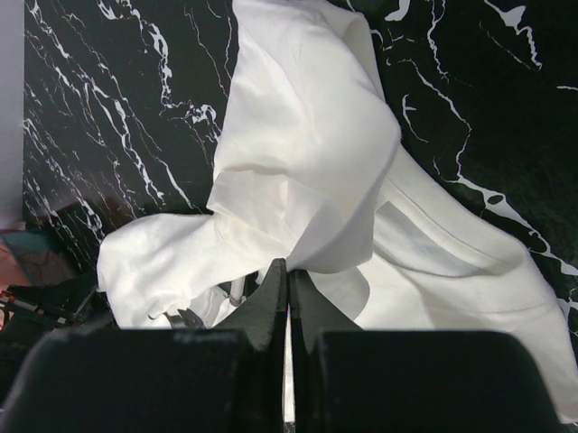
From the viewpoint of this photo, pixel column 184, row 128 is 12.1 in away.
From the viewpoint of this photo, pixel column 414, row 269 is 8.6 in away.
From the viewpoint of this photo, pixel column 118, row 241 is 16.2 in away.
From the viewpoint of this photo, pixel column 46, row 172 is 22.3 in away.
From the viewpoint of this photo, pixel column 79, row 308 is 20.4 in away.
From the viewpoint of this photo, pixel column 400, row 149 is 7.7 in away.
